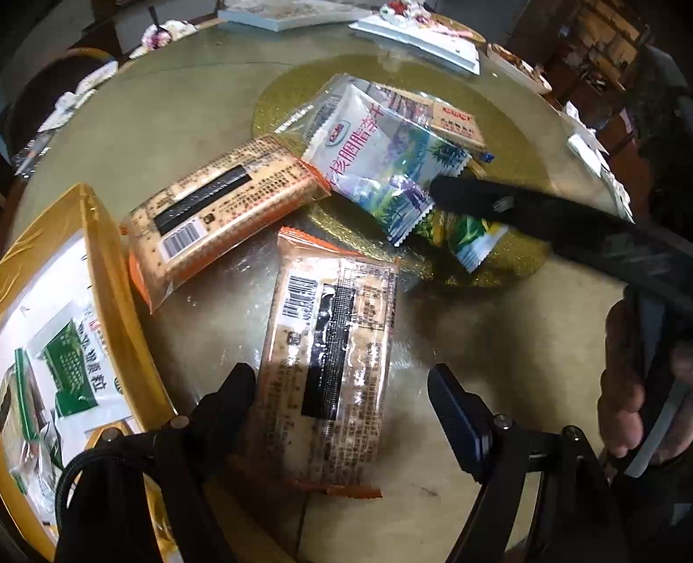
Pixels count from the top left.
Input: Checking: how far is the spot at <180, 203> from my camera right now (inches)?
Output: 4.9 inches
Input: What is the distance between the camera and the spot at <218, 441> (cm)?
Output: 6.8 centimeters
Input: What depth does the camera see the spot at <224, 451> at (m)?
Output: 0.069 meters
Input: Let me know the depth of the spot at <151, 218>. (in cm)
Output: 11.9 centimeters
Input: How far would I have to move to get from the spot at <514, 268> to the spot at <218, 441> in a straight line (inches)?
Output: 8.7 inches
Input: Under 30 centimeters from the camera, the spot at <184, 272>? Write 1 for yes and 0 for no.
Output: 1
